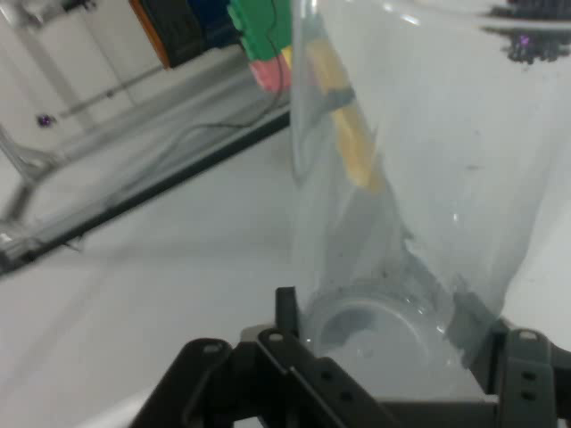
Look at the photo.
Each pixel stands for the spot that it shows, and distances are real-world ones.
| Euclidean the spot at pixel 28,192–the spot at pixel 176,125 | 64 cm |
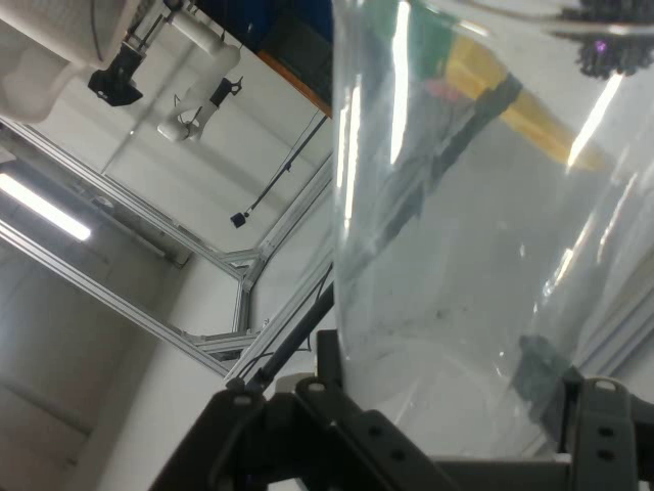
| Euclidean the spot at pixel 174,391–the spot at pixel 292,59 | 129 cm |
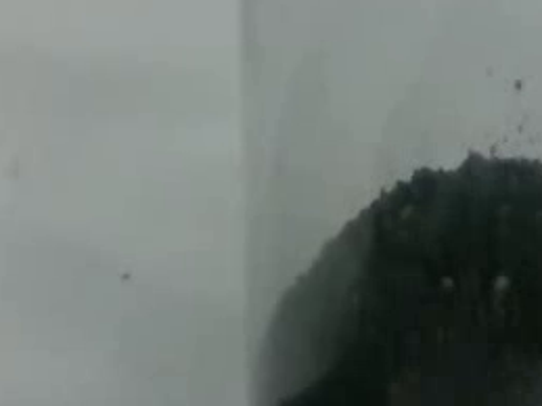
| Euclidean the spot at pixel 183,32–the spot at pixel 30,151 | 5 cm |
